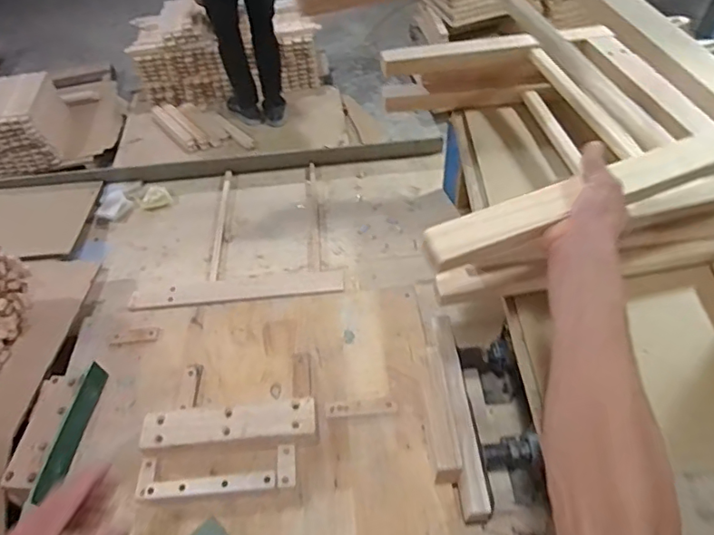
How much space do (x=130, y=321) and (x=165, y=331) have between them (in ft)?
0.249

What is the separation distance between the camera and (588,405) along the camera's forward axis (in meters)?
0.421

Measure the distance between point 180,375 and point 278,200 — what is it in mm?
474

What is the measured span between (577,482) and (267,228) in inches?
33.23

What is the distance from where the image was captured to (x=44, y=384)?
80.3cm

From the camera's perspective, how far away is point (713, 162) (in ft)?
1.811

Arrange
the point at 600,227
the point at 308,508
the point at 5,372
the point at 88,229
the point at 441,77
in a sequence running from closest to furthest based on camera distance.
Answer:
1. the point at 600,227
2. the point at 308,508
3. the point at 5,372
4. the point at 441,77
5. the point at 88,229

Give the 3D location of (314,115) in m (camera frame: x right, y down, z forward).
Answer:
(-0.208, -0.736, 2.554)

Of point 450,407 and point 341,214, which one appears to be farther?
point 341,214

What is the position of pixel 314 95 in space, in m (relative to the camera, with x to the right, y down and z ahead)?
(-0.213, -0.851, 2.608)

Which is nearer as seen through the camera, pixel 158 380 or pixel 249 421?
pixel 249 421

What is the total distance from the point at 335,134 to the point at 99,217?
5.091 ft

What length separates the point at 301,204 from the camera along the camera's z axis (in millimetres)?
1165

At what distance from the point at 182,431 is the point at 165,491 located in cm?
8.2

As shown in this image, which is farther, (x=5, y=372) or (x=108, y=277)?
(x=108, y=277)

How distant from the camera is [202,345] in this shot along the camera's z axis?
35.02 inches

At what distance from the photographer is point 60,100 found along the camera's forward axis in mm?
2497

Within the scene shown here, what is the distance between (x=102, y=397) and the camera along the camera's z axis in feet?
2.752

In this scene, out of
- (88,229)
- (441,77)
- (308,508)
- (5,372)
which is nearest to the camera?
(308,508)

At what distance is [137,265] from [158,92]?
1877 millimetres

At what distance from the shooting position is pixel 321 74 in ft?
9.058

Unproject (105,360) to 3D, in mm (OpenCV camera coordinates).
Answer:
(-424, 156, 876)

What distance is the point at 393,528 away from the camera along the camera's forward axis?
0.703 meters
